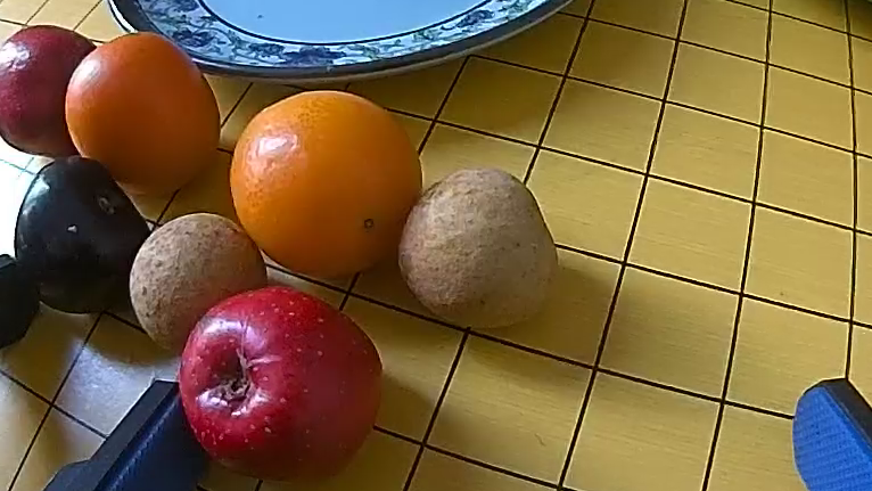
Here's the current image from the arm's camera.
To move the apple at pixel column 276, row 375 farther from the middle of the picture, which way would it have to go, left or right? Left
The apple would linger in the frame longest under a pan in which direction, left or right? Left
